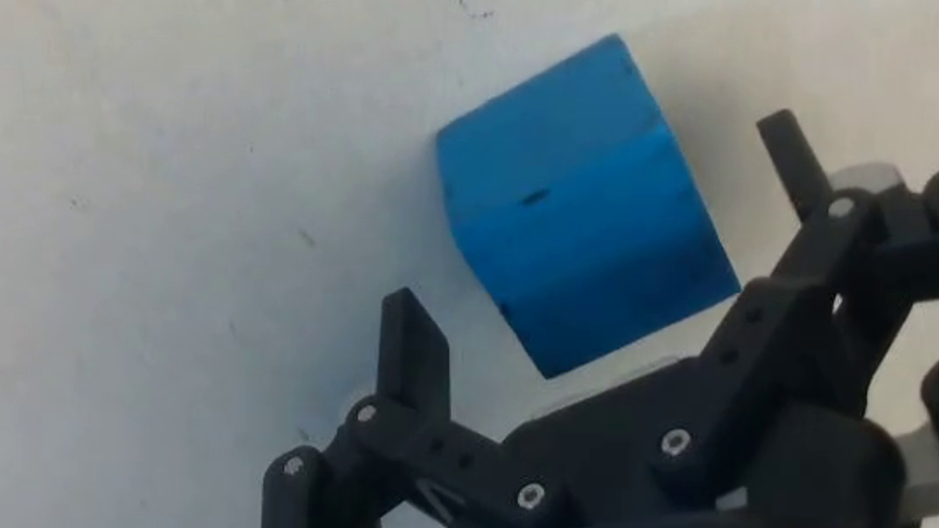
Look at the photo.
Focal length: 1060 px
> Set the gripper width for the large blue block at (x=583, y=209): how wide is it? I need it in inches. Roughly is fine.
2 inches
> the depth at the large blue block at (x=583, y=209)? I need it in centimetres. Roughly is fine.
22 centimetres
